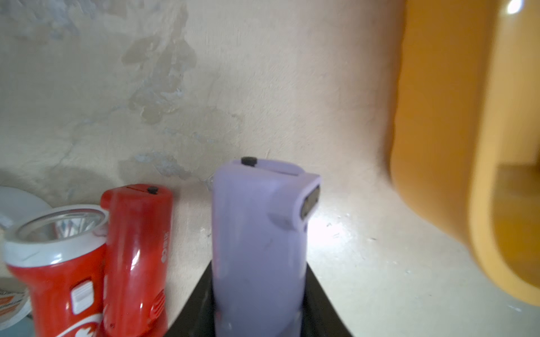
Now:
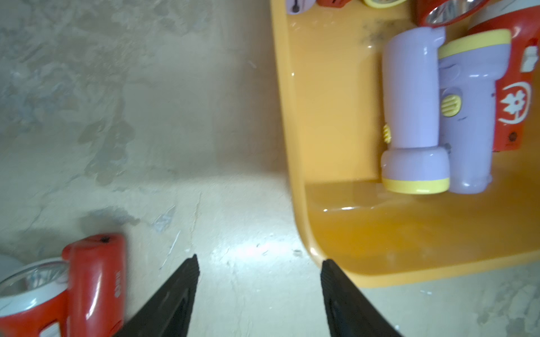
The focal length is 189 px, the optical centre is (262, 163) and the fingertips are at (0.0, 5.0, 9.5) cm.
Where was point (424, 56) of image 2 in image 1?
out of view
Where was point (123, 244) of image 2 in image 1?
[172, 200]
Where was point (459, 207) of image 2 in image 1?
out of view
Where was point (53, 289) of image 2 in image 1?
[89, 241]
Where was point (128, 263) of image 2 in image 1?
[173, 223]
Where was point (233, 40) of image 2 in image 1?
out of view
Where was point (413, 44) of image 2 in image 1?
out of view
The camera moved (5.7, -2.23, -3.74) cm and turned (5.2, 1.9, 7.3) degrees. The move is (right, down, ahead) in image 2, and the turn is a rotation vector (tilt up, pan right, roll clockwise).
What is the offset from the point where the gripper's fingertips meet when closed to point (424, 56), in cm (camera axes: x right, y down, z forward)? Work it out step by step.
Match in image 1: out of view, so can't triangulate
Estimated depth ≈ 14.9 cm
Right of the camera ≈ 12.8 cm
Down from the camera ≈ -8.0 cm
Offset = (right, down, depth) - fingertips = (12.8, -8.0, 14.9) - (0.0, 5.0, 9.5) = (12.8, -13.0, 5.4) cm
If I closed now, would that point be between the fingertips? no
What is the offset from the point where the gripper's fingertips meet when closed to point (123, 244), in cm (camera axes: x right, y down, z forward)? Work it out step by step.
Match in image 1: (172, 200)
Lens distortion: small
With the camera's turn undone = (172, 200) rotated by (-5.2, -1.9, -7.3) degrees = (169, 231)
Shift in x = 169 - 123 = 46 px
Pixels from centre = 169 - 262 = -93 px
Depth = (focal length × move right - pixels from centre × move ahead) / shift = (189 × 5.7 - (-93) × (-3.74)) / 46 = (1077.3 - 347.82) / 46 = 729.48 / 46 = 15.9 cm
Right of the camera ≈ -11.7 cm
Down from the camera ≈ 6.4 cm
Offset = (right, down, depth) - fingertips = (-11.7, 6.4, 15.9) - (0.0, 5.0, 9.5) = (-11.7, 1.4, 6.4) cm
If I closed now, would that point be between the fingertips? no
